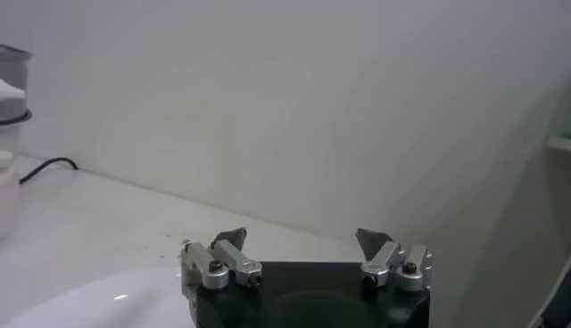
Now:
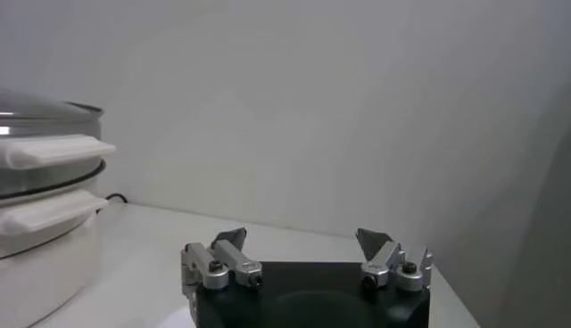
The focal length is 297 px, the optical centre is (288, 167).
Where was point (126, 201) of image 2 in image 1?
[76, 168]
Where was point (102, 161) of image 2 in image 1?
[27, 112]
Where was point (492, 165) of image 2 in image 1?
[462, 169]
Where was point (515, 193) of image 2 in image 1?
[482, 201]
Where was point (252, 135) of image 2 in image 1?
[217, 112]
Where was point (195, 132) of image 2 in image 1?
[157, 101]
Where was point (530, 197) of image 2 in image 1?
[497, 206]
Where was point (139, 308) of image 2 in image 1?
[47, 282]
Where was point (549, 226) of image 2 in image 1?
[512, 239]
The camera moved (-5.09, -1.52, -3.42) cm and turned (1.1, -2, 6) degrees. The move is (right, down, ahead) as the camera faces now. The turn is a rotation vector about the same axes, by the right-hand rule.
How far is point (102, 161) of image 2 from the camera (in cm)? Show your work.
Same point in image 1: (27, 112)
Lens distortion: small
With the camera's turn undone = (27, 112) rotated by (-1.1, 2, -6) degrees = (42, 146)
Disparity in x = 42 − 102 = -60 px
Pixels from centre = 42 − 288 = -246 px
Depth = (focal length × move right − pixels from centre × move ahead) / disparity = (297 × (-5.09) − (-246) × (-3.42)) / (-60) = (-1511.73 − 841.32) / (-60) = -2353.05 / (-60) = 39.2 cm
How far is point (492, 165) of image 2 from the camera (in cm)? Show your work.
Same point in image 1: (462, 169)
Lens distortion: small
With the camera's turn undone = (462, 169) rotated by (-1.1, 2, -6) degrees = (476, 156)
Disparity in x = 476 − 492 = -16 px
Pixels from centre = 476 − 288 = 188 px
Depth = (focal length × move right − pixels from centre × move ahead) / disparity = (297 × (-5.09) − 188 × (-3.42)) / (-16) = (-1511.73 − (-642.96)) / (-16) = -868.77 / (-16) = 54.3 cm
